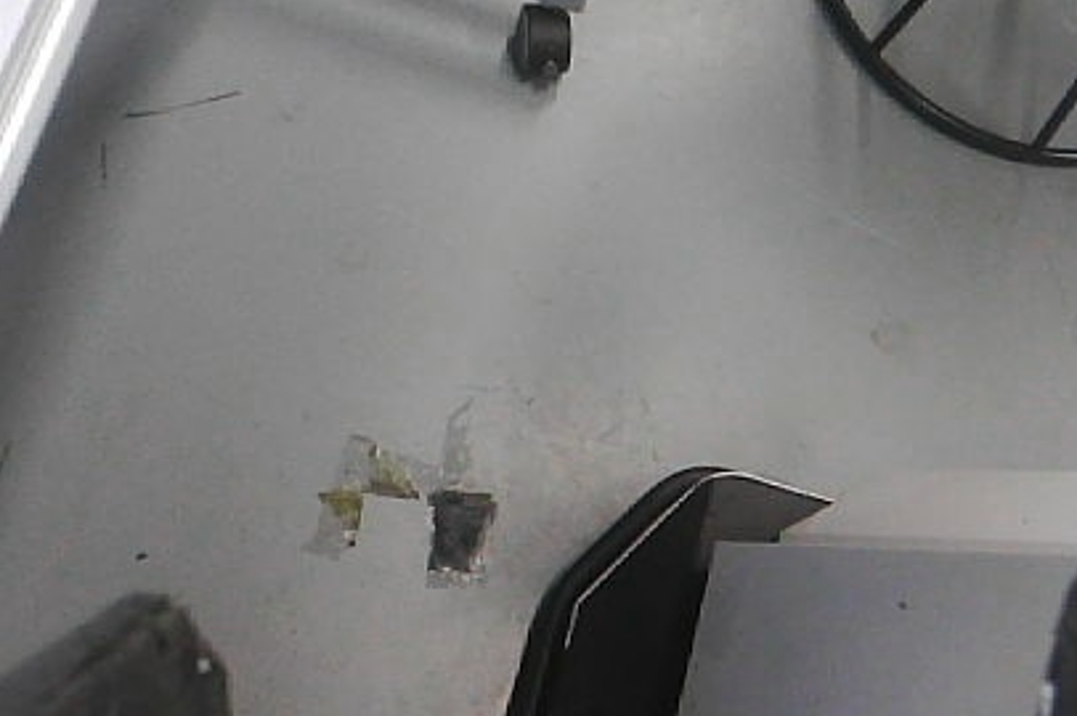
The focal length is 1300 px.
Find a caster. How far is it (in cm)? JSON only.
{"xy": [545, 43], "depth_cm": 104.7}
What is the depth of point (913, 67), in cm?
120.4
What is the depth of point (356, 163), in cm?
105.2
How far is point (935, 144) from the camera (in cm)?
118.6
